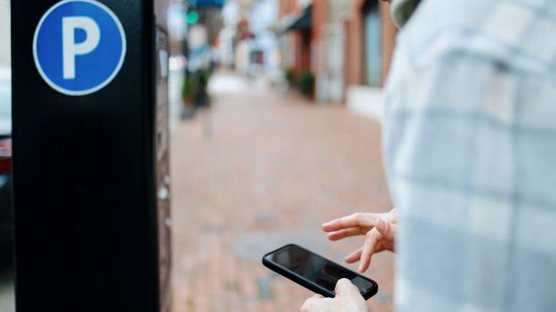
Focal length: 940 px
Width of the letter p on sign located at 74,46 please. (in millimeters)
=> 46 millimeters
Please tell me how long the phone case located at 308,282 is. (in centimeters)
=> 14.4 centimeters
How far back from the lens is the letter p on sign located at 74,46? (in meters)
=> 1.238 meters
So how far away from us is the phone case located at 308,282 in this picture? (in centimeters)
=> 113.4 centimeters
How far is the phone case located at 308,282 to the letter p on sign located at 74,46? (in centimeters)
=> 43.9 centimeters
